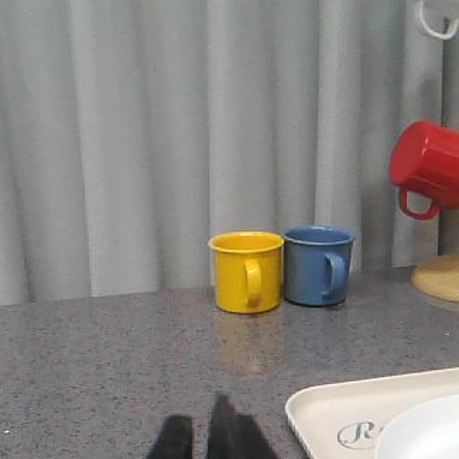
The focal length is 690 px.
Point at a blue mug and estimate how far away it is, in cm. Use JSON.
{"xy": [317, 249], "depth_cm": 67.8}
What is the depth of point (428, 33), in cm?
67.9
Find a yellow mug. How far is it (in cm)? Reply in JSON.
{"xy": [247, 256], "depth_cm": 66.4}
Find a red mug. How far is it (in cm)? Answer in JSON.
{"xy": [439, 161], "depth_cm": 65.9}
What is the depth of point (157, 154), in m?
0.743
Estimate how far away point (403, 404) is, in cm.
49.8
